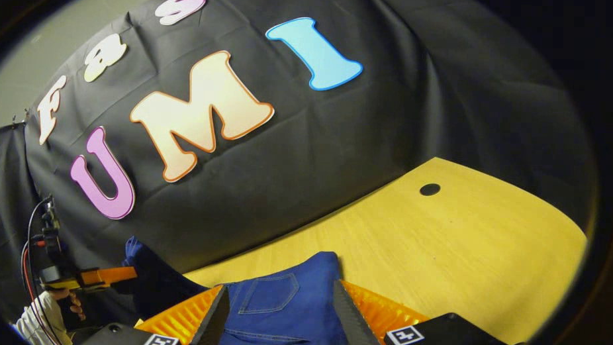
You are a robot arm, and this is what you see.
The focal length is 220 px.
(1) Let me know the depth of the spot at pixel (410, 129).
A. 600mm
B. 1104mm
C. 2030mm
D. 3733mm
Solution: A. 600mm
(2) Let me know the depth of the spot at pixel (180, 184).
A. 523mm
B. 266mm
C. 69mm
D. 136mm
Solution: A. 523mm
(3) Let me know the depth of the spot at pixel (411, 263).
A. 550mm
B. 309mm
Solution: B. 309mm
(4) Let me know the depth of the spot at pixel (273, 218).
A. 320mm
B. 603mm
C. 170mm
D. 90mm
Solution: B. 603mm
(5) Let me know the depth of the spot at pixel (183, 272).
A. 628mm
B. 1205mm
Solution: A. 628mm
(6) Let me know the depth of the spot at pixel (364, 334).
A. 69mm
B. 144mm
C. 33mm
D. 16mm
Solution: A. 69mm
